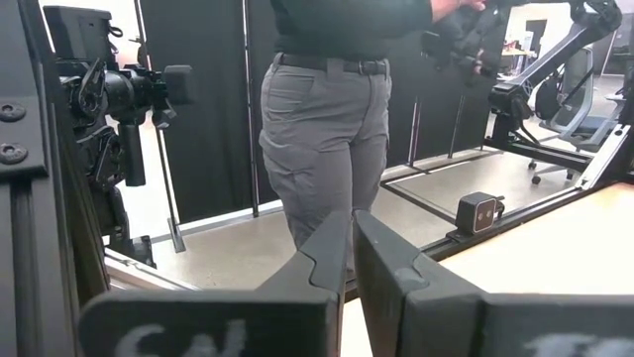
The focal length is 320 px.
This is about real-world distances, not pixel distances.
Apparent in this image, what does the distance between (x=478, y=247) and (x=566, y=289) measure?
0.324 ft

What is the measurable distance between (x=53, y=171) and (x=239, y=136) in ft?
4.88

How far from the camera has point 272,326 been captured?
1.36 inches

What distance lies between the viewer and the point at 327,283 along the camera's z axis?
0.201 feet

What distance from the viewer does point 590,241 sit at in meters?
0.42

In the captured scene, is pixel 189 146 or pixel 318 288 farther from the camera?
pixel 189 146

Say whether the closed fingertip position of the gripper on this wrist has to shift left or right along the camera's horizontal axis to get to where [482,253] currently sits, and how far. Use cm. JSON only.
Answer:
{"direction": "right", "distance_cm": 19.9}

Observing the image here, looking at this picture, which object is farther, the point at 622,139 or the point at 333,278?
the point at 622,139

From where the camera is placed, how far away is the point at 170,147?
145.1 centimetres

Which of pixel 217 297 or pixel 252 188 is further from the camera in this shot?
pixel 252 188

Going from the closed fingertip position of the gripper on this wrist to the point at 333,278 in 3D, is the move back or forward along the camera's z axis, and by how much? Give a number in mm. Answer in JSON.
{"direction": "back", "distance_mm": 45}

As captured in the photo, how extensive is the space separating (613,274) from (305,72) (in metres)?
0.55

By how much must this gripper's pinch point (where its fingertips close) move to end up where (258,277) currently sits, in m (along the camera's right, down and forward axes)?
(-0.254, 0.397, 1.245)

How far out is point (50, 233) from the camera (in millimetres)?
115

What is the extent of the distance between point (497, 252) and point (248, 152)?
4.502 feet

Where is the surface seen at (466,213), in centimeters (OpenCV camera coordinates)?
(21.2, 5.0, 45.3)

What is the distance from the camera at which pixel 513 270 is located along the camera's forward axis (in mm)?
366

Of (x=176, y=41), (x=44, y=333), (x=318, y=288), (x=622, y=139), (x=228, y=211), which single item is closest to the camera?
(x=318, y=288)

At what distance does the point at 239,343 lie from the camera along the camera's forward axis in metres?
0.04

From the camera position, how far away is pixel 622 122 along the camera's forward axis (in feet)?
2.14

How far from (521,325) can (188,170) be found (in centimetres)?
161.5

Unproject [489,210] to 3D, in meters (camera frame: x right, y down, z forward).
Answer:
(0.249, 0.046, 0.457)

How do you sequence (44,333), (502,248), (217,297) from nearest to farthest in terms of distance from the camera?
(217,297) → (44,333) → (502,248)

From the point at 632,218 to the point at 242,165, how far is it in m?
1.44

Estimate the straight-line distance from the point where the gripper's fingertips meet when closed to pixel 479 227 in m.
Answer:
0.41

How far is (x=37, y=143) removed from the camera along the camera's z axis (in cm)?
12.4

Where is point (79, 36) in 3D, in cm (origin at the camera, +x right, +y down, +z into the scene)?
(-28.2, -17.0, 38.0)
